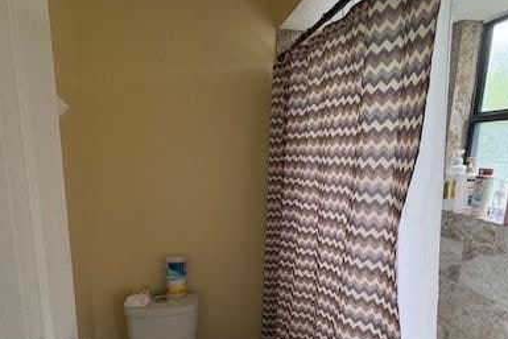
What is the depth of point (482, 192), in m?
1.350
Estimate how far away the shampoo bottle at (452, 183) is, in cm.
146.2
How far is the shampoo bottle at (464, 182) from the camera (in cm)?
141.3
